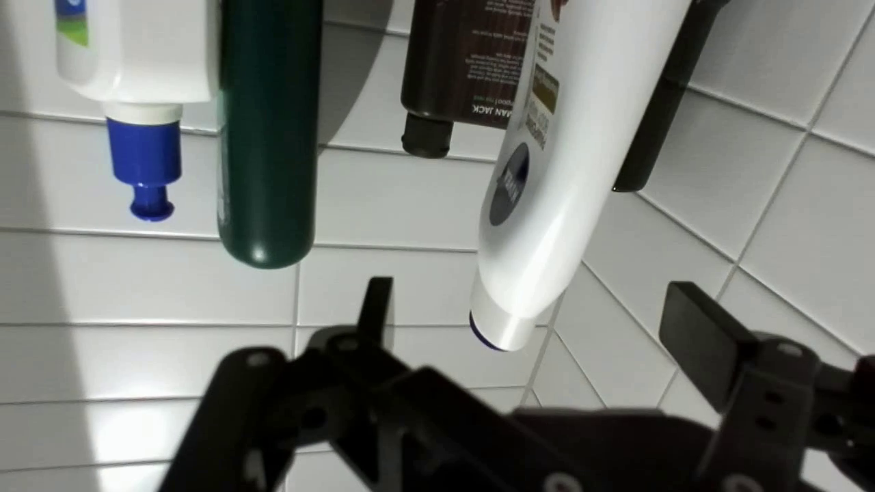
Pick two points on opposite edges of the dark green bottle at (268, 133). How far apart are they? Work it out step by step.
Actual span ≈ 4.2 cm
Edges: (221, 132), (316, 135)
Apparent span = √((316 − 221)² + (135 − 132)²) = 95 px
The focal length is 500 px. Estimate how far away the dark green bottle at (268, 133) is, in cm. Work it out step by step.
Distance = focal length × actual span ÷ apparent span = 500 × 4.2 ÷ 95 = 22.1 cm
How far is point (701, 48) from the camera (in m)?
0.274
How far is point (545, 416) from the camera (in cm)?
9.4
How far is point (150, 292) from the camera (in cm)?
34.3
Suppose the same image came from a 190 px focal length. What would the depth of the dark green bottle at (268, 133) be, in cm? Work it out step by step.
Distance = focal length × actual span ÷ apparent span = 190 × 4.2 ÷ 95 = 8.4 cm
